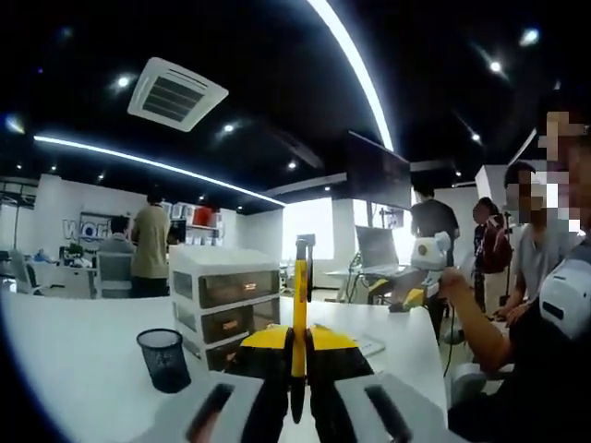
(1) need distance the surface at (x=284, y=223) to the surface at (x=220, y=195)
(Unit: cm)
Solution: About 206.5 centimeters, straight-line.
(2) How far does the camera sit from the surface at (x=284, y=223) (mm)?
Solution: Somewhere near 5703 millimeters.
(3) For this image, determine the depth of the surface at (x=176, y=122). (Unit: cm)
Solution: Roughly 162.5 centimeters.
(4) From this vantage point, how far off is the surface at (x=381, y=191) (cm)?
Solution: 95.4 centimeters from the camera.
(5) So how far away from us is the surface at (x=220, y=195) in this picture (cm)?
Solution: The camera is 514.6 centimeters from the surface at (x=220, y=195).
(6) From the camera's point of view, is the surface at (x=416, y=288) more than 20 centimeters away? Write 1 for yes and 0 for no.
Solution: 1
